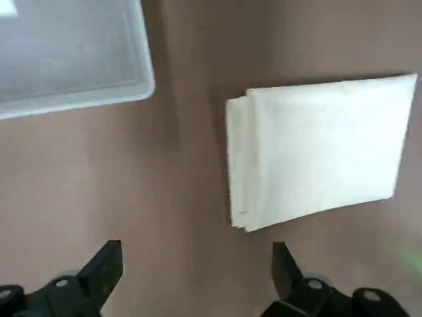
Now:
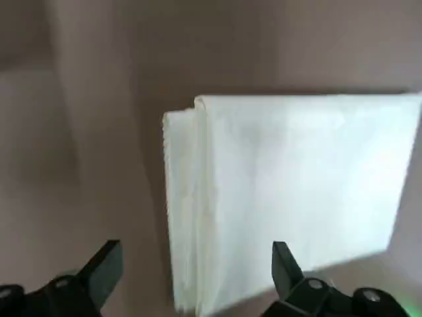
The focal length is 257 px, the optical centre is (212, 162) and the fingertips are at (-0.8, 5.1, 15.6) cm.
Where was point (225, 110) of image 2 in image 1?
[265, 96]
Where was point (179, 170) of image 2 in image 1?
[236, 134]
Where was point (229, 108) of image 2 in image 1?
[268, 95]
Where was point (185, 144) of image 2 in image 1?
[240, 118]
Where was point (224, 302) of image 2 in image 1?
[265, 223]
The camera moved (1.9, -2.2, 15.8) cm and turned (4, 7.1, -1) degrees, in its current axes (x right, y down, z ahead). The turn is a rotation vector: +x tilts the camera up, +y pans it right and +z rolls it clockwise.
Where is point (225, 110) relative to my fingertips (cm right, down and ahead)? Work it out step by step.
In image 1: (265, 96)
Lens distortion: small
Without the rotation = (265, 96) rotated by (-4, -7.1, 1) degrees = (233, 116)
Disparity in x = 233 - 225 = 8 px, too small to triangulate
Depth ~ 24.4 cm
Right of the camera = (x - centre x) * depth / focal length = (225 - 212) * 24.4 / 257 = 1.2 cm
Down from the camera = (y - centre y) * depth / focal length = (110 - 162) * 24.4 / 257 = -4.9 cm
Offset = (right, down, depth) - fingertips = (1.2, -4.9, 24.4) - (-0.8, 5.1, 15.6) = (2.0, -10.0, 8.8) cm
Is that point where the fingertips would close? no
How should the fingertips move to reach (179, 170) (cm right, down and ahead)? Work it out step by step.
In image 1: (236, 134)
Lens distortion: small
Without the rotation = (236, 134) rotated by (-4, -7.1, 1) degrees = (204, 152)
Disparity in x = 204 - 179 = 25 px
Pixels from centre = 204 - 212 = -8 px
Depth = (focal length * move right - pixels from centre * move ahead) / disparity = (257 * 1.9 - (-8) * 15.8) / 25 = (488.3 - (-126.4)) / 25 = 614.7 / 25 = 24.6 cm
Right of the camera = (x - centre x) * depth / focal length = (179 - 212) * 24.6 / 257 = -3.2 cm
Down from the camera = (y - centre y) * depth / focal length = (170 - 162) * 24.6 / 257 = 0.8 cm
Offset = (right, down, depth) - fingertips = (-3.2, 0.8, 24.6) - (-0.8, 5.1, 15.6) = (-2.4, -4.3, 9.0) cm
Is that point where the fingertips would close? no
